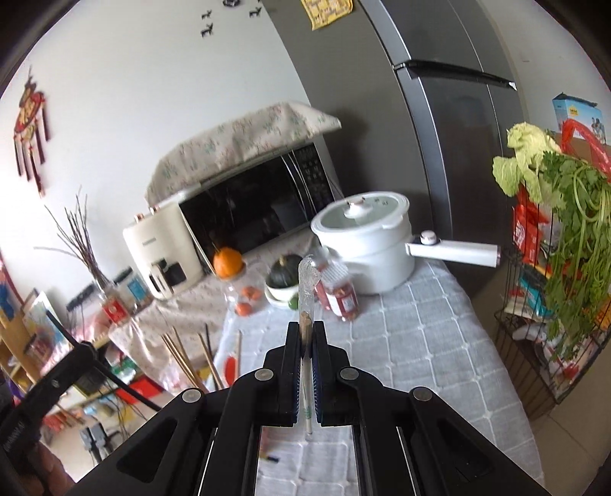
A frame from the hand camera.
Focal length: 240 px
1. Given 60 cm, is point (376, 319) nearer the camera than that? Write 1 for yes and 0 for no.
1
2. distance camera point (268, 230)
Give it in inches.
28.0
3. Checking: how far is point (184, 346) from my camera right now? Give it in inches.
29.6
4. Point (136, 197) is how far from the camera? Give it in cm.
76.5
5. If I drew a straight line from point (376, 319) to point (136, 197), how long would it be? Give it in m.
1.001
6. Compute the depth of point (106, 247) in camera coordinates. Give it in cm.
76.4
